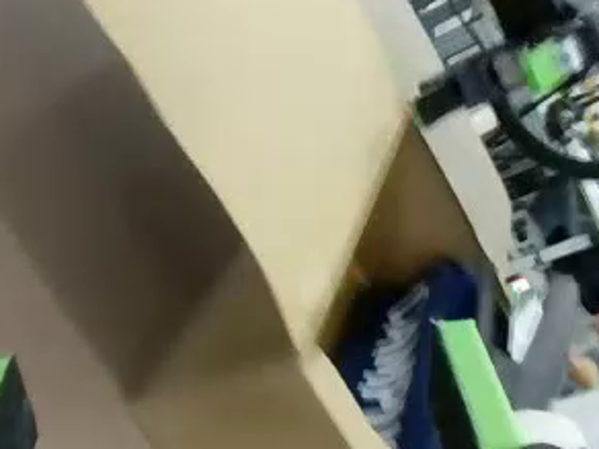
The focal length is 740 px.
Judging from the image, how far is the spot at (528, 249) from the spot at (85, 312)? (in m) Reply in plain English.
Roughly 2.661 meters in a straight line.
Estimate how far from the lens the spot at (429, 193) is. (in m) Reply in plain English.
Roughly 0.460 meters.
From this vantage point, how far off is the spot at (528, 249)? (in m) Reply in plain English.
Approximately 2.763 meters.
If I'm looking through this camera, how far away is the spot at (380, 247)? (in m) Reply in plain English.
0.491 meters, roughly.
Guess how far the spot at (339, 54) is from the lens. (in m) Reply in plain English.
Its depth is about 0.369 meters.
